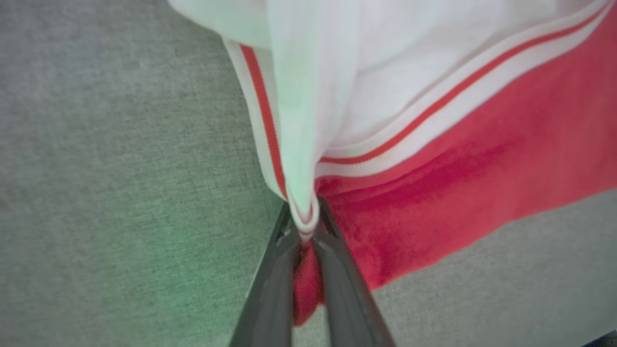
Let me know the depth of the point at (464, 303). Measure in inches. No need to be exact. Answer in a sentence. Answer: The point at (464, 303) has a depth from the camera of 5 in.
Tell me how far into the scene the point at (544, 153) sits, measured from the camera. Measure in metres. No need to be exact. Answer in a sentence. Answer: From the lens, the point at (544, 153) is about 0.11 m away.
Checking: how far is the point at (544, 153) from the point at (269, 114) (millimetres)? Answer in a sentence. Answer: Taking depth into account, the point at (544, 153) and the point at (269, 114) are 138 mm apart.
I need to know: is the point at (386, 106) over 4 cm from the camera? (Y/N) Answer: Y.
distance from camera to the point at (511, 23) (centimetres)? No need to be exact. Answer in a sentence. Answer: From the viewpoint of this photo, the point at (511, 23) is 10 cm away.
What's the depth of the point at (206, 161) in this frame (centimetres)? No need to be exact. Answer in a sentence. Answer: The distance from the camera to the point at (206, 161) is 10 cm.
